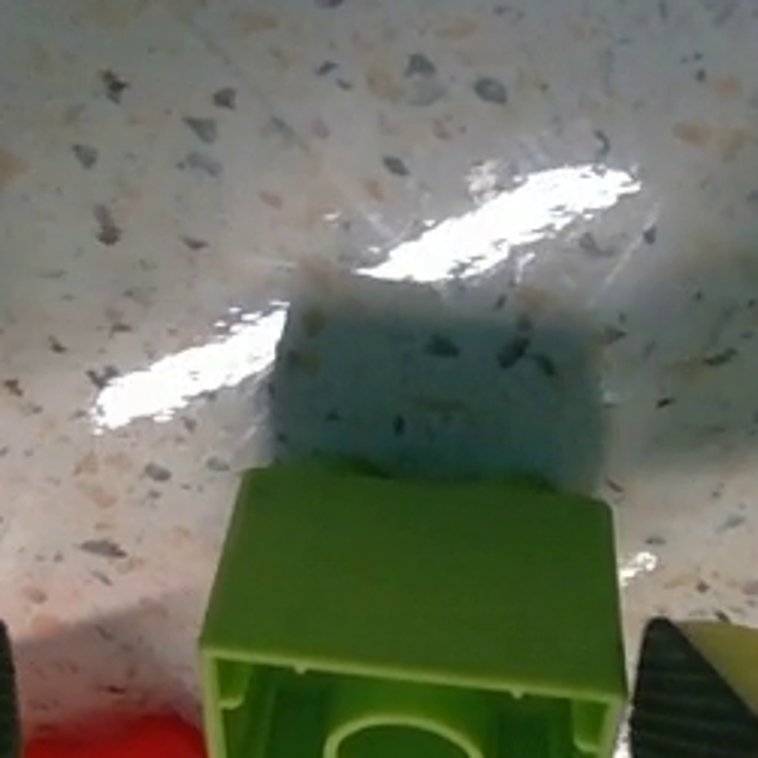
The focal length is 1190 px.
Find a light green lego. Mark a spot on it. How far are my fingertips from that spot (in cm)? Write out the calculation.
Where the fingertips would meet: pixel (323, 677), depth ≈ 9.3 cm
Light green lego: pixel (412, 641), depth ≈ 8.7 cm
Forward = object depth − fingertip depth = 8.7 − 9.3 = -0.6 cm
Right of the fingertips ≈ 0.6 cm
Down from the fingertips ≈ -0.5 cm
Straight-line distance = √(forward² + right² + down²) = √((-0.6)² + 0.6² + (-0.5)²) = 1.0 cm
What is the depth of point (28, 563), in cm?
12.3
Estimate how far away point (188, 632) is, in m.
0.125
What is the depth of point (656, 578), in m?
0.110
